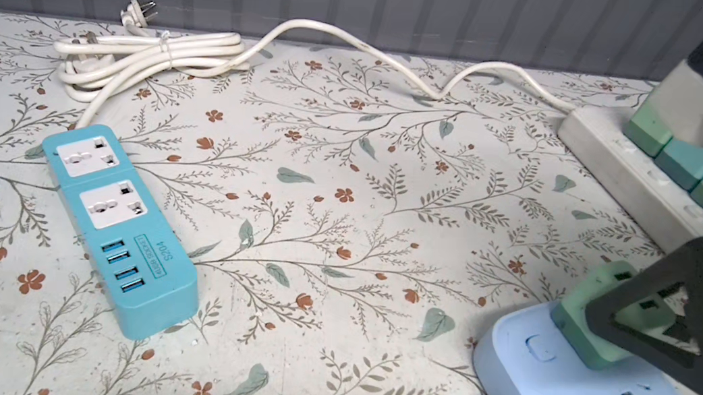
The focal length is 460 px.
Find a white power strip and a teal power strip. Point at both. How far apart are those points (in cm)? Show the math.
White power strip: pixel (650, 195), depth ~ 38.7 cm
Teal power strip: pixel (146, 269), depth ~ 26.6 cm
Gap across the image ~ 39.7 cm
Depth gap = 38.7 - 26.6 = 12.1 cm
Straight-line distance = sqrt(gap across the image**2 + depth gap**2) = sqrt(39.7**2 + 12.1**2) = 41.5 cm
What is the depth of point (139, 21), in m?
0.509
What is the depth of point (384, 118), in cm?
45.3
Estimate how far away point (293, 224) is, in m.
0.347
